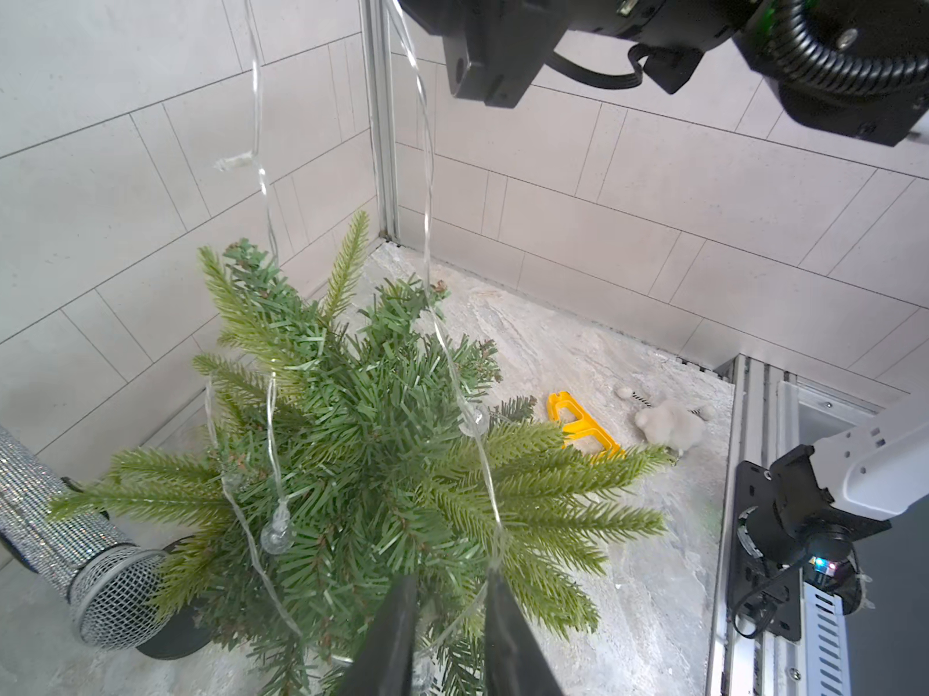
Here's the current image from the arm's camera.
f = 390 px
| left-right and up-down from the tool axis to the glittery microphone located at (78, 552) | left 22.1 centimetres / down 10.8 centimetres |
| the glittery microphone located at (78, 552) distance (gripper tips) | 26.4 centimetres |
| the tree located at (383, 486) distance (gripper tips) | 11.7 centimetres |
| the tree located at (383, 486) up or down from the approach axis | down |
